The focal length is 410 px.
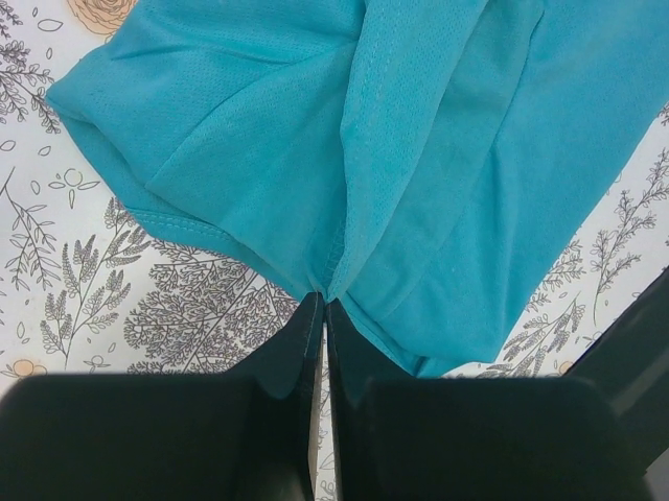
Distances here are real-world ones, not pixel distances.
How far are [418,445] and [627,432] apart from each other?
14.28 inches

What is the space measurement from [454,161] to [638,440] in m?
0.267

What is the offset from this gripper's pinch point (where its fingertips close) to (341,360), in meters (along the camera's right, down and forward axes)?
(0.005, 0.004, -0.063)

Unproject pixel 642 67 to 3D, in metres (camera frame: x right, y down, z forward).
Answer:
(0.164, -0.097, 0.210)

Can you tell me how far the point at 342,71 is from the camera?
181 millimetres

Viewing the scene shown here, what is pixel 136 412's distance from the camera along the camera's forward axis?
0.103 ft

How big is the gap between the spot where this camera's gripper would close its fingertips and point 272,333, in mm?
90

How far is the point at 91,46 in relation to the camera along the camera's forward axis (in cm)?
17.9

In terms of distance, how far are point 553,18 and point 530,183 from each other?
80mm

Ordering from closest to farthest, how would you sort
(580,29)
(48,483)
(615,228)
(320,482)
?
1. (48,483)
2. (320,482)
3. (580,29)
4. (615,228)

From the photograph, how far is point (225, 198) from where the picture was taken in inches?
7.51

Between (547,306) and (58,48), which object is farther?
(547,306)

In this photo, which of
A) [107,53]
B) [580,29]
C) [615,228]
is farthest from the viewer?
[615,228]

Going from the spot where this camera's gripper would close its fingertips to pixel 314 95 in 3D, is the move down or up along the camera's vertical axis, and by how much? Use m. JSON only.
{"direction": "up", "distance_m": 0.088}

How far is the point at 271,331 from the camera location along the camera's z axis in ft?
0.754

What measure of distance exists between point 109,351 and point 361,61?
0.192m

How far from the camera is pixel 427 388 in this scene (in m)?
0.033

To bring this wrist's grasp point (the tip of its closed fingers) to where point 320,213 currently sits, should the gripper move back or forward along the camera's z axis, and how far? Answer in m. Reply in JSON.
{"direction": "forward", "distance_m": 0.052}

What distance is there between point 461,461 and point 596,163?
0.243 meters

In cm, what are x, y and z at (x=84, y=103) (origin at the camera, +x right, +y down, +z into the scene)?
(-10.0, -6.2, 16.7)

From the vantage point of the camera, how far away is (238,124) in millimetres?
173

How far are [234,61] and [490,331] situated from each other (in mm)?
192

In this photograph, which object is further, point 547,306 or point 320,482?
point 547,306

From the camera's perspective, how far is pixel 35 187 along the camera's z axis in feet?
0.626

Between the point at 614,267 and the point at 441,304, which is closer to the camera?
the point at 441,304

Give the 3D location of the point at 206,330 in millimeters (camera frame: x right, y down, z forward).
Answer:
(-65, 42, 224)

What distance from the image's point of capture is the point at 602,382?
0.920 feet
